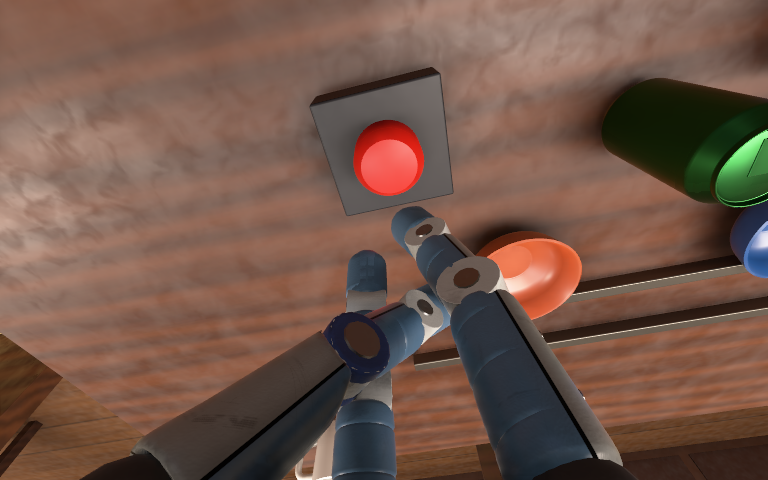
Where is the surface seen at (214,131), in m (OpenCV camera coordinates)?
(-0.150, -0.096, 0.284)

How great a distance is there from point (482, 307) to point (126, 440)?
2955mm

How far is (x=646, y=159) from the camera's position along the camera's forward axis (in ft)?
0.781

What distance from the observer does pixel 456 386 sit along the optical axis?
528 mm

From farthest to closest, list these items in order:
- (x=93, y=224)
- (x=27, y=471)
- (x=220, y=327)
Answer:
(x=27, y=471) > (x=220, y=327) > (x=93, y=224)

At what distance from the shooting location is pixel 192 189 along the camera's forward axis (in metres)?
0.314

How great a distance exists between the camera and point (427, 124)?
0.820 feet

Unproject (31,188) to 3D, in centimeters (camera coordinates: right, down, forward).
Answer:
(-34.0, -5.0, 30.9)

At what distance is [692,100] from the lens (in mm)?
214

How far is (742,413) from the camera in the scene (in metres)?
2.161

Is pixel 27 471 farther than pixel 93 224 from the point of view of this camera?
Yes

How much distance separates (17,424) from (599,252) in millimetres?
1045

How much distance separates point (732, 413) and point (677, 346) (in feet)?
8.941

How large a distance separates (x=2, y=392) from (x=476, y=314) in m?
1.019

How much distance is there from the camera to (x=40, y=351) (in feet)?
1.459

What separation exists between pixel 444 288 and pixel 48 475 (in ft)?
12.439

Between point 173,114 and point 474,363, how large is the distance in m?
0.317

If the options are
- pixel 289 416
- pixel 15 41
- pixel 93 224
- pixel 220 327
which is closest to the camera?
pixel 289 416

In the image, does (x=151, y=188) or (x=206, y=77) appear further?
(x=151, y=188)

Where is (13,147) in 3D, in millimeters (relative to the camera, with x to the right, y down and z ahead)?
(-331, -83, 286)

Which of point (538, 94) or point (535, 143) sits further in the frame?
point (535, 143)

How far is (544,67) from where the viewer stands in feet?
0.863

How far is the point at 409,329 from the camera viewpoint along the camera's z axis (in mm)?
96
